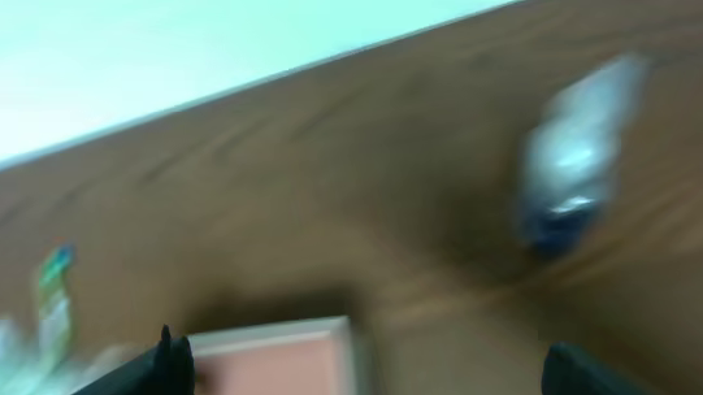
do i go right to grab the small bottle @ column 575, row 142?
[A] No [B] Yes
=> [B]
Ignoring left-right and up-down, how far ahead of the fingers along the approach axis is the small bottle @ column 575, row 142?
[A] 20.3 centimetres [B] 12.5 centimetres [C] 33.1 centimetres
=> [A]
